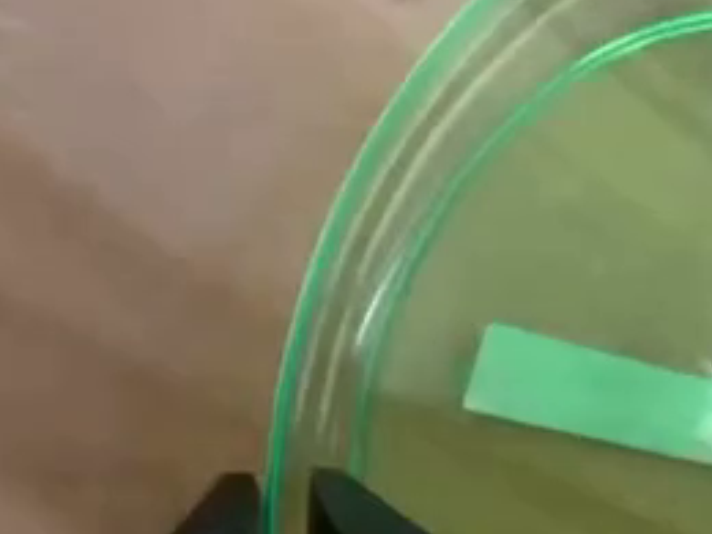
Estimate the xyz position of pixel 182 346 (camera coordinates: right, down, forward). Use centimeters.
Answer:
(-2.2, 1.0, 11.0)

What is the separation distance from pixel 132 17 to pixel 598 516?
100 millimetres

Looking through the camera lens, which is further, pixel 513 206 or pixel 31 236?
pixel 513 206

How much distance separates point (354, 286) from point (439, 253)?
0.013 meters

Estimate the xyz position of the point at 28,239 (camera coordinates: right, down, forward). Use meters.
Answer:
(-0.039, -0.003, 0.101)

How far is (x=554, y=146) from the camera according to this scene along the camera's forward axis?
131 millimetres

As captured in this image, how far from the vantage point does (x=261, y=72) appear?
0.112 meters

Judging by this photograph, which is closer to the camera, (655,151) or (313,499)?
(313,499)

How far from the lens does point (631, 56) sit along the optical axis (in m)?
0.135

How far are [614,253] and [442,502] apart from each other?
0.044 metres

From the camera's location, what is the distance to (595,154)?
0.440ft

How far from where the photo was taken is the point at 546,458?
0.446 ft

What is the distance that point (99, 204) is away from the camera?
0.105m

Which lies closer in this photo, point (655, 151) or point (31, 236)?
point (31, 236)

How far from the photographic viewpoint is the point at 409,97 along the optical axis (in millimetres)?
121

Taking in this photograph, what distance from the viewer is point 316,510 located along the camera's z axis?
0.305ft

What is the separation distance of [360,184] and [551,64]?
0.106 feet

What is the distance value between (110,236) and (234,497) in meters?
0.035

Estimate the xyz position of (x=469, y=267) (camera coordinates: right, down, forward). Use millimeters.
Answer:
(15, 0, 127)

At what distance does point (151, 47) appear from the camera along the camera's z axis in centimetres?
10.6
